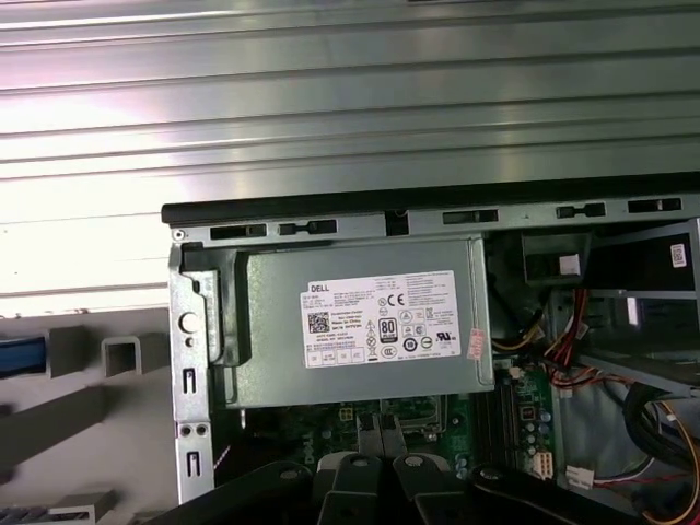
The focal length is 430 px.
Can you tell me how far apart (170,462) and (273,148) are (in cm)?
28.3

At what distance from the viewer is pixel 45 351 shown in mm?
326

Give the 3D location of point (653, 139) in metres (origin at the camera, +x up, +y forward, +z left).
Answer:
(0.117, 0.386, -0.274)

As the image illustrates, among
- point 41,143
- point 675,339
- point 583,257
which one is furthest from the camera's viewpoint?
point 41,143

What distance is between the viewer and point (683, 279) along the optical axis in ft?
0.755

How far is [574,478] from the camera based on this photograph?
1.157 feet

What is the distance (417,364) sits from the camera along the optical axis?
0.706ft

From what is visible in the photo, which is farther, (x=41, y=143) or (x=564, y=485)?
(x=41, y=143)

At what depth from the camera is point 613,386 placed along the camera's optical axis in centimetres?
36.7

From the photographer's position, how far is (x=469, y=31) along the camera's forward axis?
38.8 cm

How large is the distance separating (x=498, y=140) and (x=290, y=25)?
0.699ft

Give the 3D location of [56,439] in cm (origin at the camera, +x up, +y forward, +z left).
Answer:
(-12.1, 30.3, 20.8)

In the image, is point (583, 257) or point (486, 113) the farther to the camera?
point (486, 113)

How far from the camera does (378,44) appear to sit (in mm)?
387

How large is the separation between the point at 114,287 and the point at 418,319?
0.941 feet

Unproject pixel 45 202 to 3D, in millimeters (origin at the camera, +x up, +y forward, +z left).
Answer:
(58, 377, 268)

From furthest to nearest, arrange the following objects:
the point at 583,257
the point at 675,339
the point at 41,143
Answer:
the point at 41,143 → the point at 675,339 → the point at 583,257

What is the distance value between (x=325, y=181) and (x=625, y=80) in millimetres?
287

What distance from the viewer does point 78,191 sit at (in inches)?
14.86

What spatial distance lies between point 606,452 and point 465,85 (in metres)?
0.342

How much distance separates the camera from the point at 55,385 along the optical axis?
36.2 centimetres

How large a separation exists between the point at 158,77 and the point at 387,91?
0.206 m

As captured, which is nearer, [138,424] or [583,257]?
[583,257]
